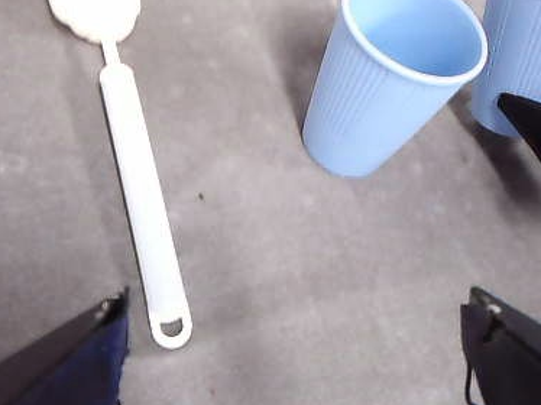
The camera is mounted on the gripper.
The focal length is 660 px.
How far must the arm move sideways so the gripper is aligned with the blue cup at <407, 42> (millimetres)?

66 mm right

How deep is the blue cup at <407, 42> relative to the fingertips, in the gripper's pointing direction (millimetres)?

about 282 mm

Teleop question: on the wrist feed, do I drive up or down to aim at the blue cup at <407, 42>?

up

